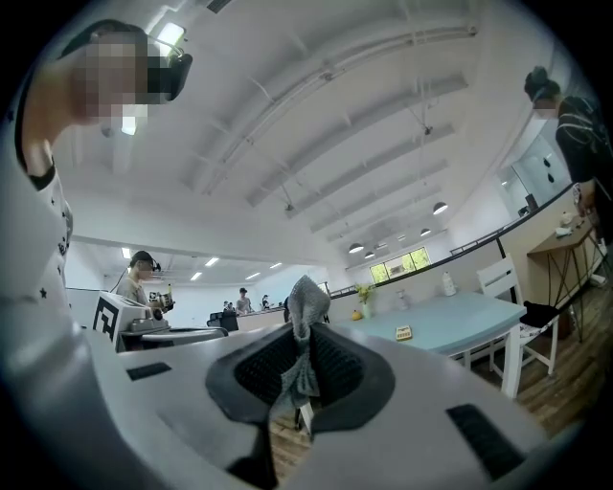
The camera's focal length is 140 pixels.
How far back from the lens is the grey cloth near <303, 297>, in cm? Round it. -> 10 cm
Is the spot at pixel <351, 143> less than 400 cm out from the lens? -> Yep
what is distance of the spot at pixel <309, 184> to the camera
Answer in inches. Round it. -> 140 in
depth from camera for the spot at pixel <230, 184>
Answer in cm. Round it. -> 266 cm
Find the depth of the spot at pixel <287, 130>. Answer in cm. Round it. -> 206 cm
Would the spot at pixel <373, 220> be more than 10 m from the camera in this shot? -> Nope
